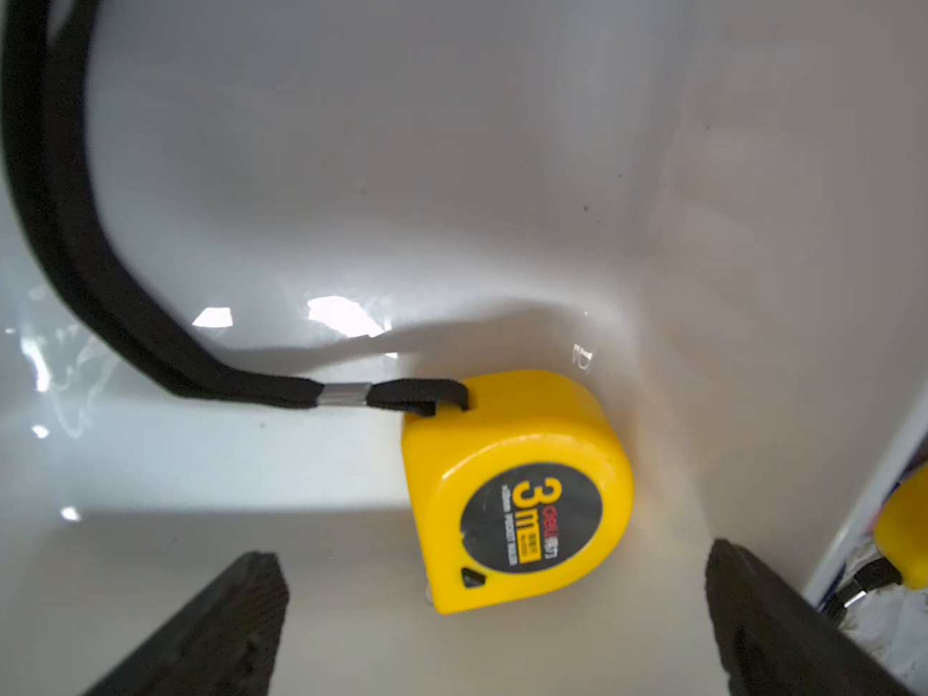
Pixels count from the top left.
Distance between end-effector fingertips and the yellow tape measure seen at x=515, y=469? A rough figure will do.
2 cm in a straight line.

